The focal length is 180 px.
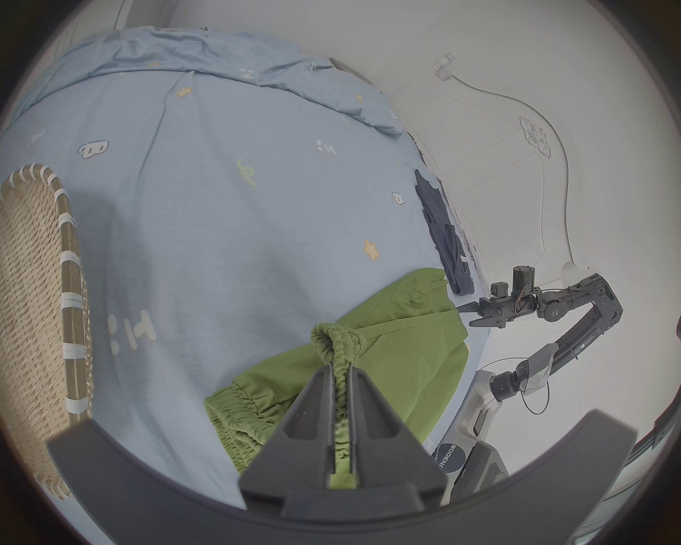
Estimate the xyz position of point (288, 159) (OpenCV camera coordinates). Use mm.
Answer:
(-86, -186, 267)

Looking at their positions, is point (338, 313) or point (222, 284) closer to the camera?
point (222, 284)

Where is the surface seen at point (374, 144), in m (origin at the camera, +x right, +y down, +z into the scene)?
(0.107, -0.403, 0.506)

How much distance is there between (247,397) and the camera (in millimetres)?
113

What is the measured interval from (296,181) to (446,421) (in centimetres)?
56.5

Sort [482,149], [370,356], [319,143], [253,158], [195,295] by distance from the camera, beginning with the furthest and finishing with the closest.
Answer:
[482,149] → [319,143] → [253,158] → [370,356] → [195,295]

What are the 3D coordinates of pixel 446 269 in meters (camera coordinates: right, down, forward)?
(0.311, -0.010, 0.496)

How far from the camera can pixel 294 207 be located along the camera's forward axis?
0.245 meters

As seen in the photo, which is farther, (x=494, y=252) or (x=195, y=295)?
(x=494, y=252)

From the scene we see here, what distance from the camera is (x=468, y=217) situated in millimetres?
767

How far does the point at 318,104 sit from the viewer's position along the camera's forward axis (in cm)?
40.6

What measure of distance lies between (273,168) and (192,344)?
0.822 ft

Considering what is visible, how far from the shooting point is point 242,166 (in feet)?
0.697

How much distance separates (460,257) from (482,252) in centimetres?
30.9

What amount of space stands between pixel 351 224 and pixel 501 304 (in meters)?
0.395

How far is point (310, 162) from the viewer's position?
11.68 inches

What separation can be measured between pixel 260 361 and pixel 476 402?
1.935ft

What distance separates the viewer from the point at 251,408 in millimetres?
108

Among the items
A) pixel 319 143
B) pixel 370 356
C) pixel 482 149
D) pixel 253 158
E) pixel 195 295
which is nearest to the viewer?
pixel 195 295

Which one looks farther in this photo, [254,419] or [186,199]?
[186,199]

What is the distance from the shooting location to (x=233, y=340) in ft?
0.501

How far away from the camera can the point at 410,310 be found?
28.4cm

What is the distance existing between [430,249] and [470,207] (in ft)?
1.748
